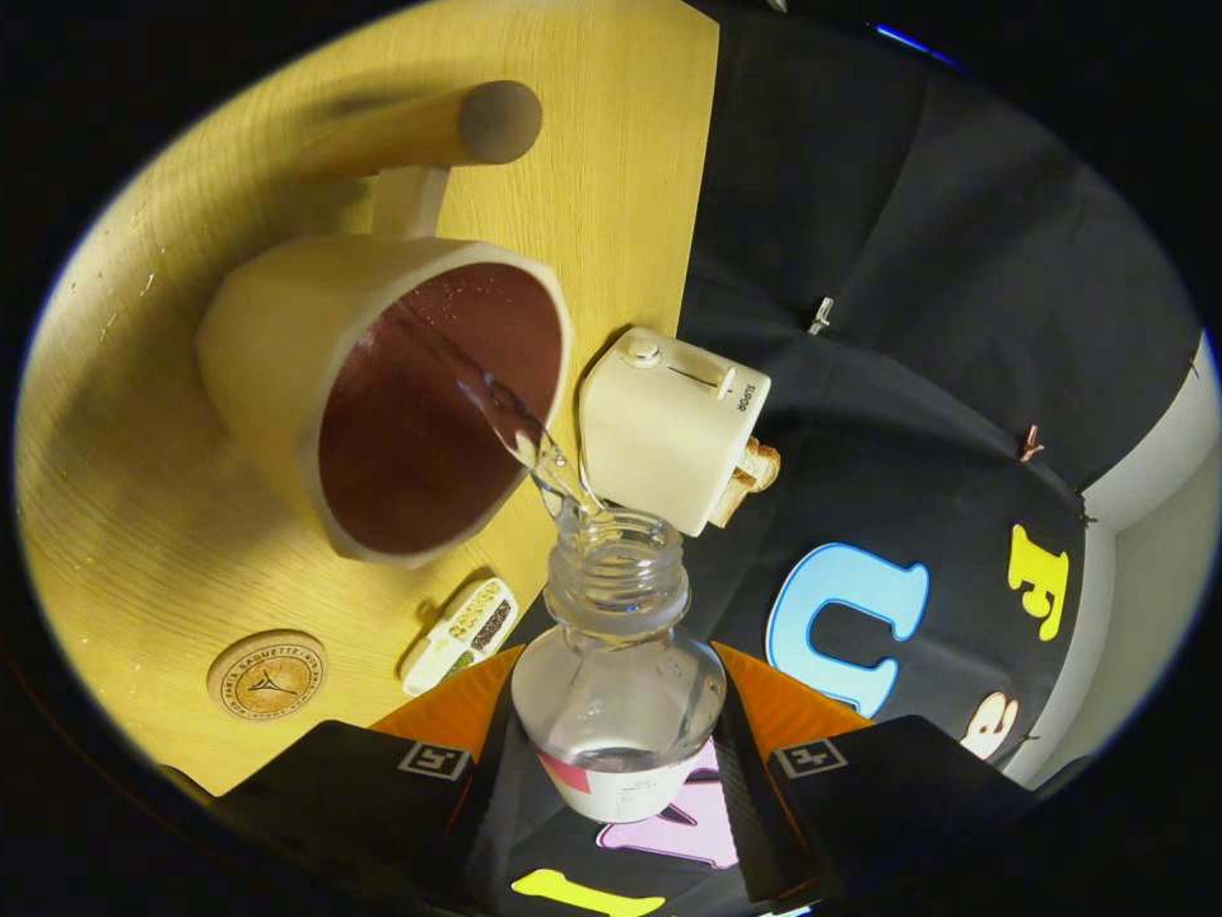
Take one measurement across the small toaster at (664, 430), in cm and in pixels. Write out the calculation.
Actual size ≈ 16.5 cm
Edge pixels: (578, 400), (745, 459)
Size in the image = √((745 - 578)² + (459 - 400)²) = 177 px
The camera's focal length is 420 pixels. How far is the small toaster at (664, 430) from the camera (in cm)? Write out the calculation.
Depth = focal length · actual size / size in the image = 420 · 16.5 / 177 = 39.2 cm
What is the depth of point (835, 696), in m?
0.506
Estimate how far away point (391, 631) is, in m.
0.261
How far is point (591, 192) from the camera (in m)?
0.253
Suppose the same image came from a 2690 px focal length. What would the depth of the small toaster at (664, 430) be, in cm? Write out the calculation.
Depth = focal length · actual size / size in the image = 2690 · 16.5 / 177 = 250.8 cm
